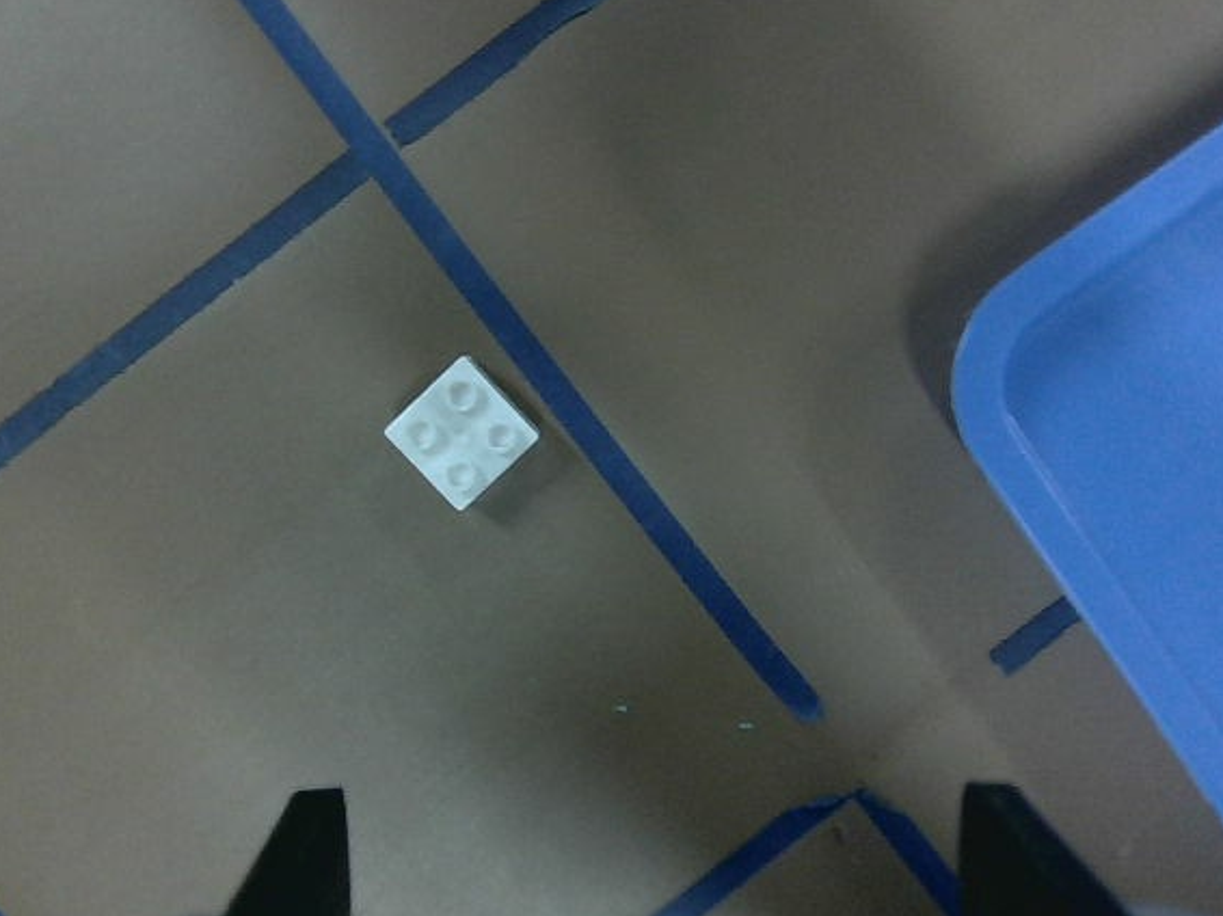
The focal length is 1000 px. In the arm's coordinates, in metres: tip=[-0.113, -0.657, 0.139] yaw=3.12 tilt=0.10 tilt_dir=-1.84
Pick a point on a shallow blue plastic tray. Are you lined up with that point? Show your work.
Shallow blue plastic tray: at (1109, 370)
Spot straight below the gripper: (613, 617)
Error right in the image ≈ 0.152 m
Error up in the image ≈ 0.074 m
Image right, in the arm's axes = (cos(yaw), sin(yaw)) = (cos(3.12), sin(3.12)) = (-1.000, 0.022)
Image up, in the arm's axes = (-sin(yaw), cos(yaw)) = (-0.022, -1.000)
Move = error right × image right + error up × image up = 0.152 × (-1.000, 0.022) + 0.074 × (-0.022, -1.000) = (-0.154, -0.071) m
New position = tip + move = (-0.113, -0.657) + (-0.154, -0.071) = (-0.267, -0.728) m
Distance to move = √((-0.154)² + (-0.071)²) = 0.170 m
Lined up (within 0.02 m)? 0.170 ≥ 0.02, so no
